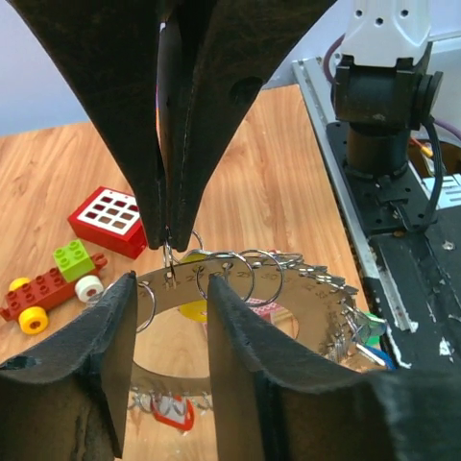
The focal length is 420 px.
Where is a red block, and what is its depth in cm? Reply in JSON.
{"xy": [105, 221], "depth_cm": 47.2}
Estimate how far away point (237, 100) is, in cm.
9.9
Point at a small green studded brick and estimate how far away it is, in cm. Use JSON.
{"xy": [74, 263], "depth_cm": 41.9}
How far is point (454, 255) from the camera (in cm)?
37.7
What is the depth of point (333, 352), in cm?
17.3
